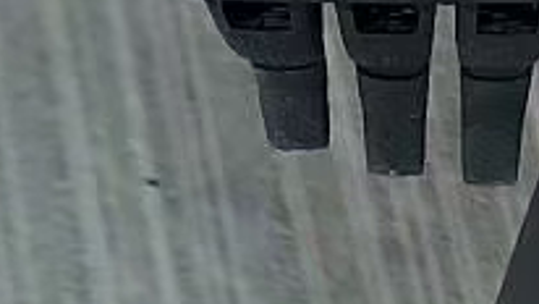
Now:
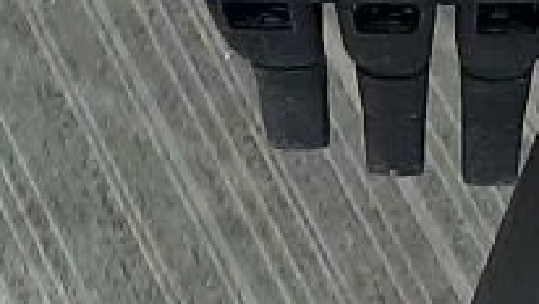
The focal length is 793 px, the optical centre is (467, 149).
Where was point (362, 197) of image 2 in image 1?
hidden
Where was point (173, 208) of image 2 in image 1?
[340, 217]
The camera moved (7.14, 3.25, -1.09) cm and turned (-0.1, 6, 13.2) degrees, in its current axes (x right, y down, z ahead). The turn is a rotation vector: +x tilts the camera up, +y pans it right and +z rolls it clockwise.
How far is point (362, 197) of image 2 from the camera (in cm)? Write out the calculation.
Match in image 1: hidden, so can't triangulate
Depth ≈ 57.8 cm
